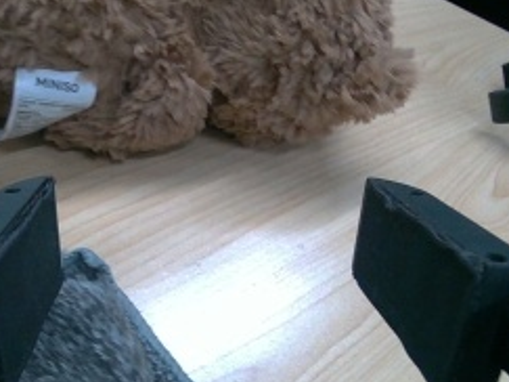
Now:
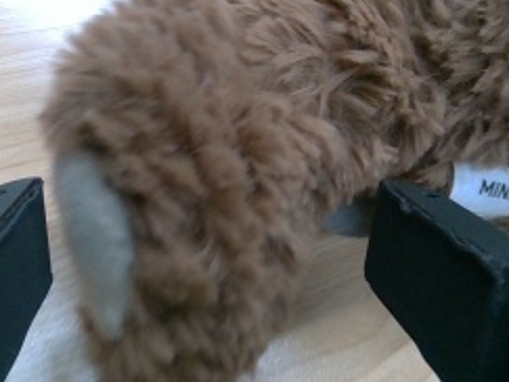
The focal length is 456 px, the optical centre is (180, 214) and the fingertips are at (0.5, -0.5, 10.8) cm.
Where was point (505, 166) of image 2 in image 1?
[52, 69]
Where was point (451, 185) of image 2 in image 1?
[14, 81]
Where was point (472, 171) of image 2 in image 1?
[28, 72]
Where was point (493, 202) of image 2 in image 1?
[50, 92]
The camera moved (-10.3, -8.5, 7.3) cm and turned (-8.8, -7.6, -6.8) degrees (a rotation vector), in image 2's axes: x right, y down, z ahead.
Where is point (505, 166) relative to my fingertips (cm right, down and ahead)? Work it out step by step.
In image 1: (52, 69)
Lens distortion: small
Without the rotation = (52, 69) rotated by (8.8, 7.6, 6.8) degrees = (132, -19)
Disparity in x = 132 − 505 = -373 px
Pixels from centre = 132 − 180 = -48 px
Depth = (focal length × move right − pixels from centre × move ahead) ÷ disparity = (456 × (-10.3) − (-48) × 7.3) ÷ (-373) = (-4696.8 − (-350.4)) ÷ (-373) = -4346.4 ÷ (-373) = 11.7 cm
Right of the camera = (x − centre x) × depth ÷ focal length = (505 − 180) × 11.7 ÷ 456 = 8.3 cm
Down from the camera = (y − centre y) × depth ÷ focal length = (166 − 214) × 11.7 ÷ 456 = -1.2 cm
Offset = (right, down, depth) − fingertips = (8.3, -1.2, 11.7) − (0.5, -0.5, 10.8) = (7.8, -0.7, 0.9) cm
Between the fingers? no
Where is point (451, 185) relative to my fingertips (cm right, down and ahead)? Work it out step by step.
In image 1: (14, 81)
Lens distortion: small
Without the rotation = (14, 81) rotated by (8.8, 7.6, 6.8) degrees = (93, -9)
Disparity in x = 93 − 451 = -358 px
Pixels from centre = 93 − 180 = -87 px
Depth = (focal length × move right − pixels from centre × move ahead) ÷ disparity = (456 × (-10.3) − (-87) × 7.3) ÷ (-358) = (-4696.8 − (-635.1)) ÷ (-358) = -4061.7 ÷ (-358) = 11.3 cm
Right of the camera = (x − centre x) × depth ÷ focal length = (451 − 180) × 11.3 ÷ 456 = 6.7 cm
Down from the camera = (y − centre y) × depth ÷ focal length = (185 − 214) × 11.3 ÷ 456 = -0.7 cm
Offset = (right, down, depth) − fingertips = (6.7, -0.7, 11.3) − (0.5, -0.5, 10.8) = (6.2, -0.2, 0.5) cm
Between the fingers? no
